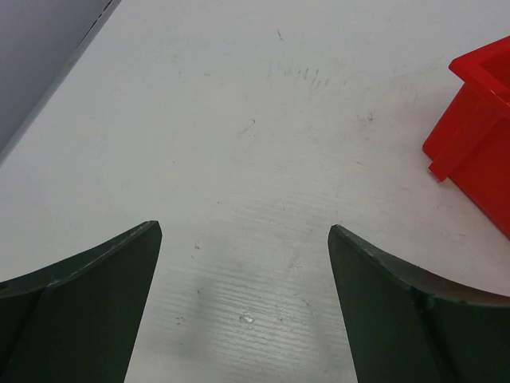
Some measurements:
Relative to the gripper, the red bin located at <468, 144> is on the right.
The red bin located at <468, 144> is at a depth of seven inches.
